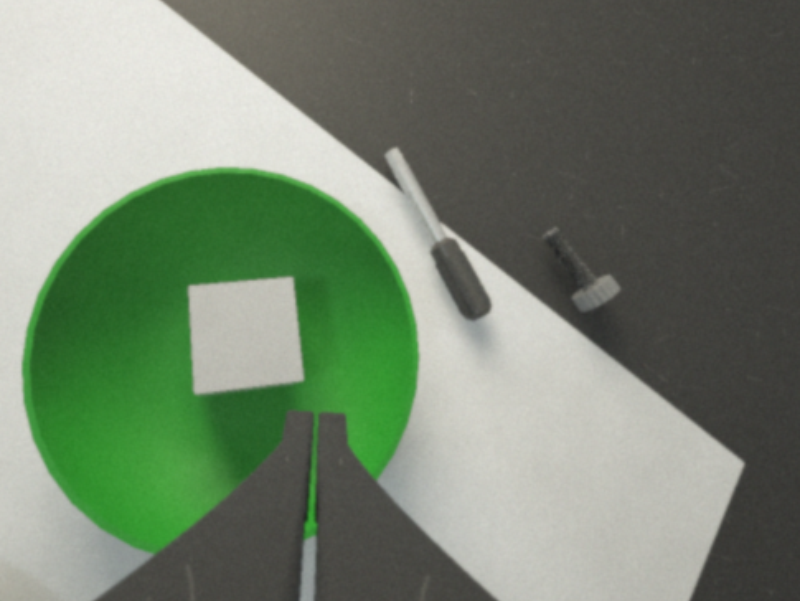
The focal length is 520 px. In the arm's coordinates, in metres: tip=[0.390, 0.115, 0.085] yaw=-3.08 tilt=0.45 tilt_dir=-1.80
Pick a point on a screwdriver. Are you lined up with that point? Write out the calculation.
Screwdriver: pixel (444, 248)
Spot straight below the gripper: (282, 414)
Gap right in the picture: about 0.080 m
Gap up in the picture: about 0.088 m
Picture right, in the arm's axes = (cos(yaw), sin(yaw)) = (cos(-3.08), sin(-3.08)) = (-0.998, -0.062)
Picture up, in the arm's axes = (-sin(yaw), cos(yaw)) = (0.062, -0.998)
Move = gap right * picture right + gap up * picture up = 0.080 * (-0.998, -0.062) + 0.088 * (0.062, -0.998) = (-0.074, -0.093) m
Goal = tip + move = (0.390, 0.115) + (-0.074, -0.093) = (0.316, 0.022) m
Distance to move = sqrt((-0.074)^2 + (-0.093)^2) = 0.119 m
Lined up (within 0.02 m)? 0.119 >= 0.02, so no
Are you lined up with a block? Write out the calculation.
Block: pixel (244, 335)
Spot straight below the gripper: (282, 414)
Gap right in the picture: about -0.021 m
Gap up in the picture: about 0.031 m
Picture right, in the arm's axes = (cos(yaw), sin(yaw)) = (cos(-3.08), sin(-3.08)) = (-0.998, -0.062)
Picture up, in the arm's axes = (-sin(yaw), cos(yaw)) = (0.062, -0.998)
Move = gap right * picture right + gap up * picture up = -0.021 * (-0.998, -0.062) + 0.031 * (0.062, -0.998) = (0.023, -0.030) m
Goal = tip + move = (0.390, 0.115) + (0.023, -0.030) = (0.413, 0.085) m
Distance to move = sqrt(0.023^2 + (-0.030)^2) = 0.038 m
Lined up (within 0.02 m)? 0.038 >= 0.02, so no
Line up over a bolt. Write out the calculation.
Bolt: pixel (581, 276)
Spot straight below the gripper: (282, 414)
Gap right in the picture: about 0.159 m
Gap up in the picture: about 0.079 m
Picture right, in the arm's axes = (cos(yaw), sin(yaw)) = (cos(-3.08), sin(-3.08)) = (-0.998, -0.062)
Picture up, in the arm's axes = (-sin(yaw), cos(yaw)) = (0.062, -0.998)
Move = gap right * picture right + gap up * picture up = 0.159 * (-0.998, -0.062) + 0.079 * (0.062, -0.998) = (-0.154, -0.089) m
Goal = tip + move = (0.390, 0.115) + (-0.154, -0.089) = (0.236, 0.026) m
Distance to move = sqrt((-0.154)^2 + (-0.089)^2) = 0.178 m
Lined up to begin with (within 0.02 m)? 0.178 >= 0.02, so no
